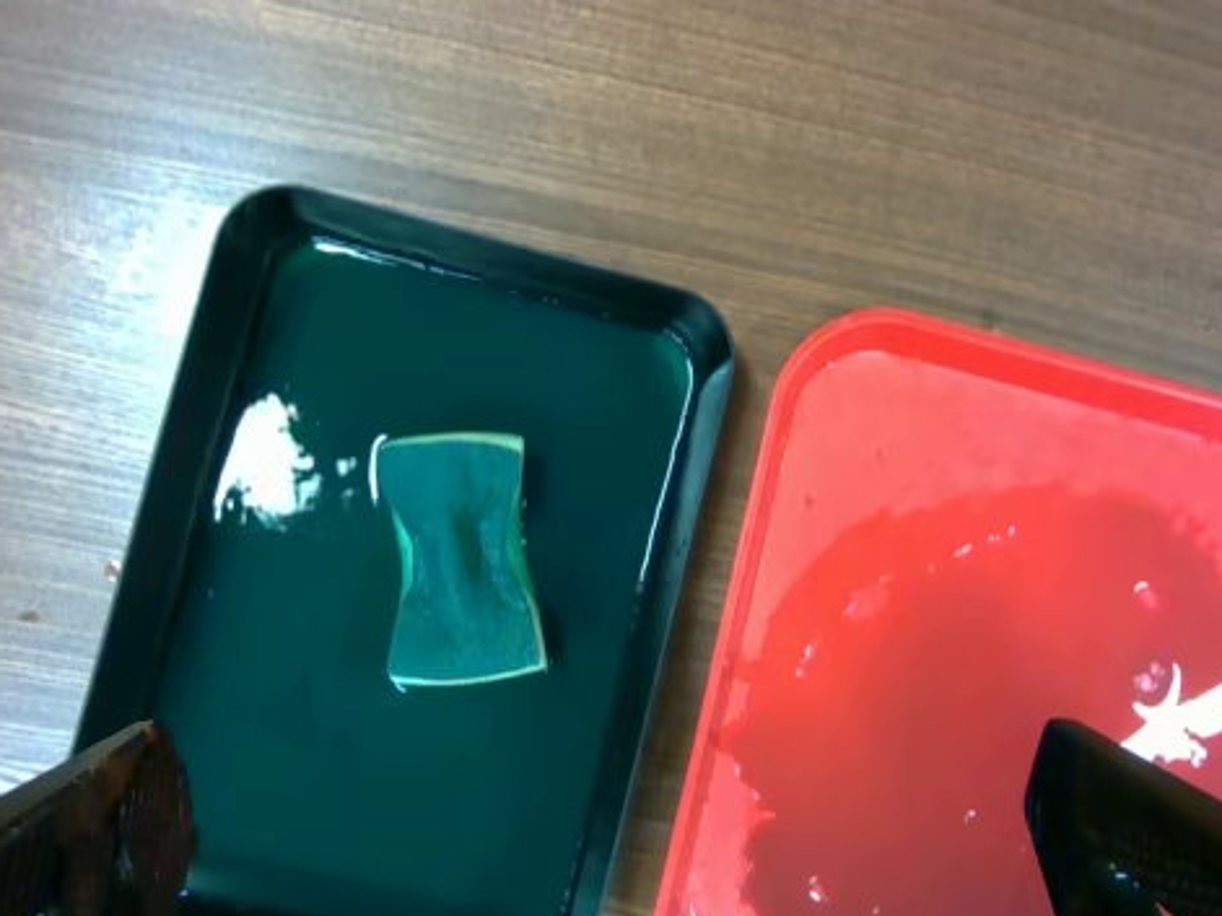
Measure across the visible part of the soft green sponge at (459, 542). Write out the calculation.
Real span: about 8.9 cm
Edge pixels: (453, 433), (469, 684)
Span in the image = sqrt((469 - 453)^2 + (684 - 433)^2) = 252 px
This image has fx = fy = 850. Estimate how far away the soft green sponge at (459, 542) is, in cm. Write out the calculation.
Distance = focal length * real span / span in the image = 850 * 8.9 / 252 = 30.0 cm
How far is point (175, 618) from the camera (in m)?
0.314
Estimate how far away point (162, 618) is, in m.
0.308
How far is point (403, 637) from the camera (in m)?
0.299
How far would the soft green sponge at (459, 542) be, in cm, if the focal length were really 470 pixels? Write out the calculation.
Distance = focal length * real span / span in the image = 470 * 8.9 / 252 = 16.6 cm
